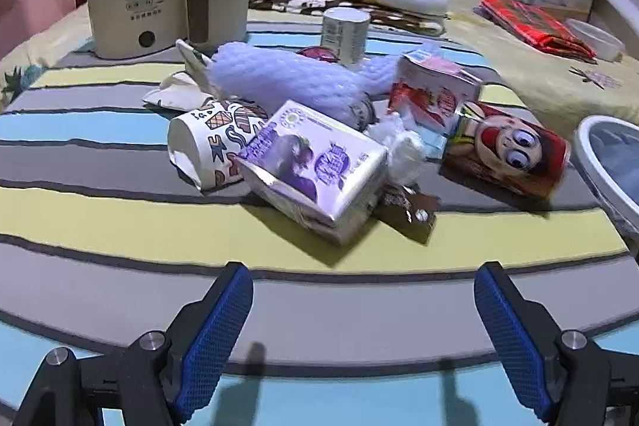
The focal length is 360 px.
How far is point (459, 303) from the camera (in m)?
0.178
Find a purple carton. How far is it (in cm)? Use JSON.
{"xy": [311, 179], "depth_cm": 18.0}
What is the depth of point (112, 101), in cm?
27.6
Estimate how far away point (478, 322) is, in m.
0.169
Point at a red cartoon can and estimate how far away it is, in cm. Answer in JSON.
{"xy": [506, 154], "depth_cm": 23.0}
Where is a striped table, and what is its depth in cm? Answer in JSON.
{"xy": [75, 287], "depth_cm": 13.9}
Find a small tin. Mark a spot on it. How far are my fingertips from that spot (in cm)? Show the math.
Where the fingertips would meet: pixel (366, 264), depth ≈ 13.1 cm
Small tin: pixel (346, 33), depth ≈ 34.4 cm
Ahead = object depth − fingertip depth = 34.4 − 13.1 = 21.3 cm
Right of the fingertips ≈ -2.0 cm
Down from the fingertips ≈ -17.0 cm
Total distance = √(ahead² + right² + down²) = √(21.3² + (-2.0)² + (-17.0)²) = 27.3 cm
